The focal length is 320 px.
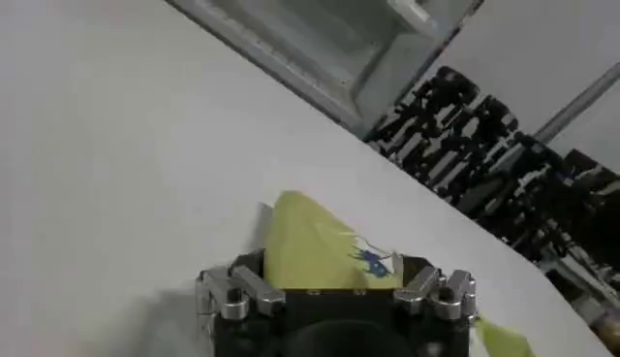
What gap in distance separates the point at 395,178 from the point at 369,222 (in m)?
0.200

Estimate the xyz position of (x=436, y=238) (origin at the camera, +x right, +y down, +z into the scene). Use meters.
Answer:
(0.172, 0.076, 0.438)

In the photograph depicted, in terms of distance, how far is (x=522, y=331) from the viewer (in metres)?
0.386

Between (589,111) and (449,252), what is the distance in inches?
75.19

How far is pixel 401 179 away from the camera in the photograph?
0.538 m

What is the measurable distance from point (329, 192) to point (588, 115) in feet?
6.791

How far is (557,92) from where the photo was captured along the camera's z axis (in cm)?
167.1

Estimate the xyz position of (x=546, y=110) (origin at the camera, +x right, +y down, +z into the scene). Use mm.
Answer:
(1287, -395, 1728)

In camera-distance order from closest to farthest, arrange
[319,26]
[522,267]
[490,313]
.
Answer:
1. [490,313]
2. [522,267]
3. [319,26]

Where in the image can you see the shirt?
[309, 254]

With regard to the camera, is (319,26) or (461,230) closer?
(461,230)

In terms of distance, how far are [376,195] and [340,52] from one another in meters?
1.068

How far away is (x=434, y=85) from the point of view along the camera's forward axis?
1212mm

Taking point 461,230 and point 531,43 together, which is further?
point 531,43

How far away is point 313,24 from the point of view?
4.170 feet

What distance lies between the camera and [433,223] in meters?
0.476

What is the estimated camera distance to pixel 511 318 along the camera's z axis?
0.398 metres

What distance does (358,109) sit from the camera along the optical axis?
1070 mm
